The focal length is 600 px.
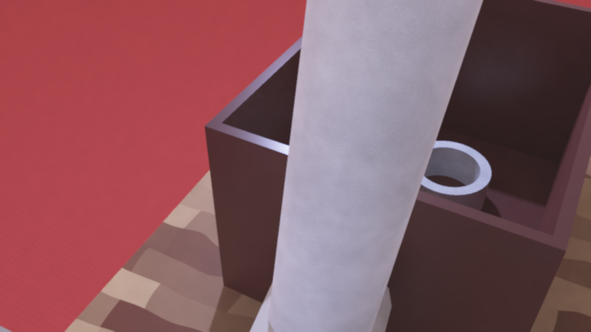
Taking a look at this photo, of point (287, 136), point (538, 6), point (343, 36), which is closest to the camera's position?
point (343, 36)

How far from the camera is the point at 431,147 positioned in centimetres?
30.9

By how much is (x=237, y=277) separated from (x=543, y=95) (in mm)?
455

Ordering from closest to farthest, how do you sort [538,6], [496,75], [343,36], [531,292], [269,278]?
[343,36] → [531,292] → [269,278] → [538,6] → [496,75]

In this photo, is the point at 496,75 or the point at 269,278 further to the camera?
the point at 496,75

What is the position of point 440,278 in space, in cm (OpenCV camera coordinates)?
(11.8, 9.1, 48.6)

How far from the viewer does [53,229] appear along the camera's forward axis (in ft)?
5.701

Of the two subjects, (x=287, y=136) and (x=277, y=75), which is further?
(x=287, y=136)

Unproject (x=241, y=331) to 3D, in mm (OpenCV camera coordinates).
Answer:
(-56, 171, 616)

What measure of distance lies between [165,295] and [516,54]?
516 millimetres

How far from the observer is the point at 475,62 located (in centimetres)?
79.0

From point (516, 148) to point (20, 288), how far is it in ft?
4.321

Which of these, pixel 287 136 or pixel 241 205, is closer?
pixel 241 205

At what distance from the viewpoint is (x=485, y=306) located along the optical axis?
481 mm

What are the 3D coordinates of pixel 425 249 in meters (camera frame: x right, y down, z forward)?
(0.103, 0.066, 0.475)

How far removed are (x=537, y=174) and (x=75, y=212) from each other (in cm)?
140.2

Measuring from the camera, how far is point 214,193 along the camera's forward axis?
569 mm

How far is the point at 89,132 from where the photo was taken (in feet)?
6.849

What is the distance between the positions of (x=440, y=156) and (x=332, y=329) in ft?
1.440

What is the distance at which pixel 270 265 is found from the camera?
59.4 cm

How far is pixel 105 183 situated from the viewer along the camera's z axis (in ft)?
6.197

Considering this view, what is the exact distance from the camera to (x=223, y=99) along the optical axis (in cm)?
224.7

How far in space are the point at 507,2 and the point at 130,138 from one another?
1579 mm
